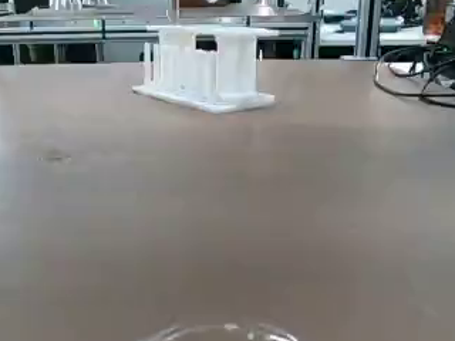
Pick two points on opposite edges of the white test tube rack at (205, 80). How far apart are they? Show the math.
Physical span ≈ 11.3 cm
Opposite edges: (203, 109), (206, 25)
Span in pixels = √((206 - 203)² + (109 - 25)²) = 84 px
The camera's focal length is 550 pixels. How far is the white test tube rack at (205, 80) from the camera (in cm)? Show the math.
Depth = focal length · physical span / span in pixels = 550 · 11.3 / 84 = 74.0 cm
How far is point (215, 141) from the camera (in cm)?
55.8
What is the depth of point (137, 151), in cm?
52.6
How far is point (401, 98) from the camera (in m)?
0.779
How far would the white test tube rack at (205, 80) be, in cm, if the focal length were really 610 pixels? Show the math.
Depth = focal length · physical span / span in pixels = 610 · 11.3 / 84 = 82.1 cm
